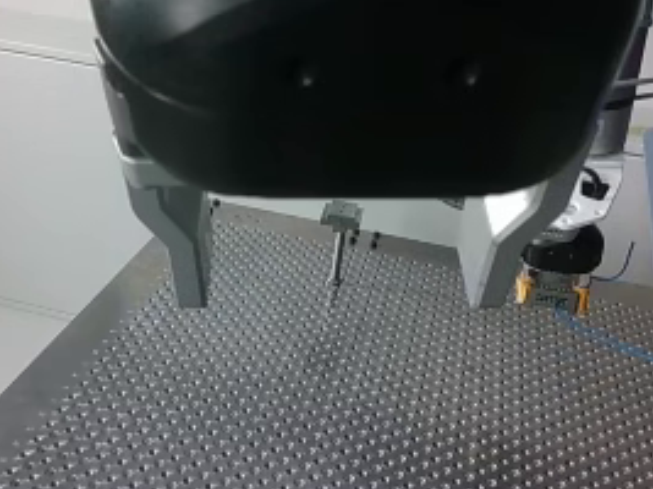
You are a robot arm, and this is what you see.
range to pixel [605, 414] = 769 mm
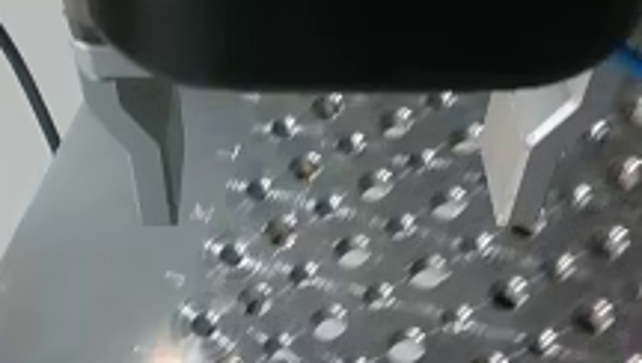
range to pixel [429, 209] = 241 mm
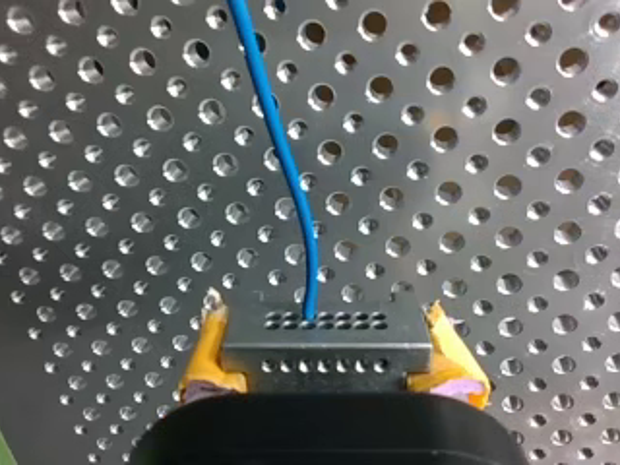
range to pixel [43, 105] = 219 mm
